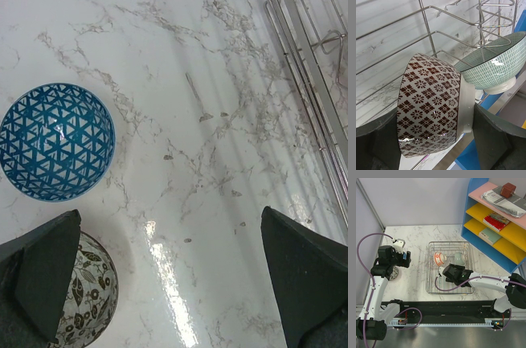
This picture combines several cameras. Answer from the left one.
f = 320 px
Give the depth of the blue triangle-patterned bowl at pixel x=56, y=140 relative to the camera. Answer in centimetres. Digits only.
35.2
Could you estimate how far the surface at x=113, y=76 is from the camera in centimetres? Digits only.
36.9
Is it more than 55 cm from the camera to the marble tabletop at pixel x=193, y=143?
no
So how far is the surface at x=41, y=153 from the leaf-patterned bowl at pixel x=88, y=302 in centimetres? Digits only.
17.0
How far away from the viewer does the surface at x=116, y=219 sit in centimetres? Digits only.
35.2
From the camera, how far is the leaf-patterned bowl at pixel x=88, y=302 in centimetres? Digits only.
33.1
